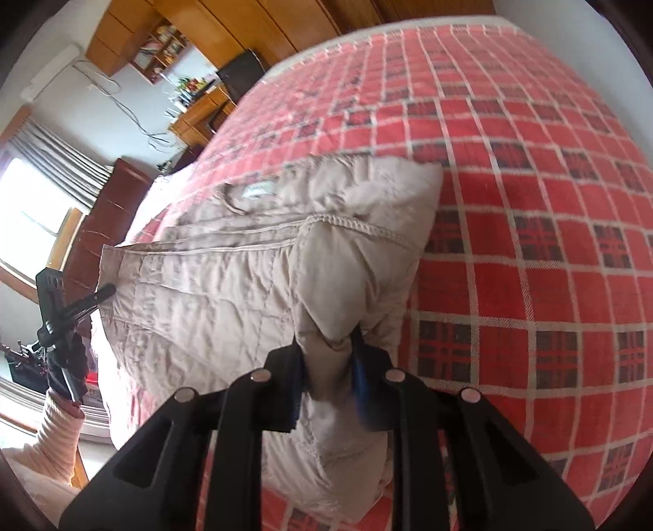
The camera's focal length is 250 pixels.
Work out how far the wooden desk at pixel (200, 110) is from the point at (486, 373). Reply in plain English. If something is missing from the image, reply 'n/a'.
They're about 306.0 centimeters apart.
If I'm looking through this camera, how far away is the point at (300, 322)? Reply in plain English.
Its depth is about 11.1 centimeters.
